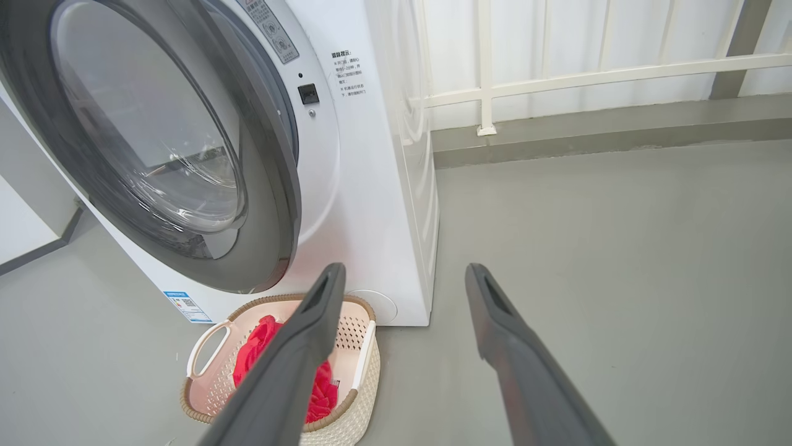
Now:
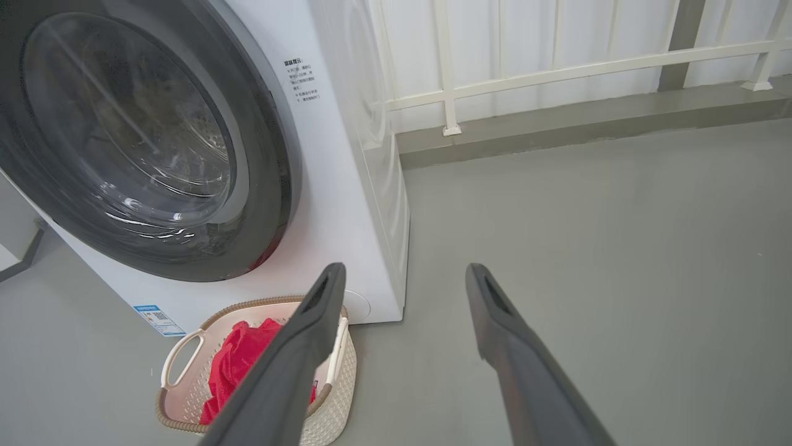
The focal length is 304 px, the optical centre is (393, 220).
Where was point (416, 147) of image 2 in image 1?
[449, 146]
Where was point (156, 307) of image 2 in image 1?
[185, 294]
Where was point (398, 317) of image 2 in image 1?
[425, 322]
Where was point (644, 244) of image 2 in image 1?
[693, 264]
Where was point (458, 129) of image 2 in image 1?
[493, 129]
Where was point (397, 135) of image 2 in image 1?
[431, 133]
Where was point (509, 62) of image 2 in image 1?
[551, 61]
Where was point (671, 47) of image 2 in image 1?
[729, 52]
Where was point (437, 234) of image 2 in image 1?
[467, 238]
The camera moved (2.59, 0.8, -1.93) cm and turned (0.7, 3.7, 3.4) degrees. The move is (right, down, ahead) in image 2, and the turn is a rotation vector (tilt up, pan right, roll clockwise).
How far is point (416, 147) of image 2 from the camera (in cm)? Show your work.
Same point in image 1: (449, 146)
Lens distortion: small
Corrected for the turn = (449, 146) rotated by (-0.7, -3.7, -3.4) degrees = (424, 148)
Disparity in x = 424 - 416 = 8 px, too small to triangulate
Depth by eye ≈ 118.8 cm
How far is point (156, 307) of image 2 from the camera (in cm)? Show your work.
Same point in image 1: (185, 294)
Lens distortion: small
Corrected for the turn = (185, 294) rotated by (-0.7, -3.7, -3.4) degrees = (159, 315)
Disparity in y = 315 - 307 = 8 px, too small to triangulate
Depth by eye ≈ 64.1 cm
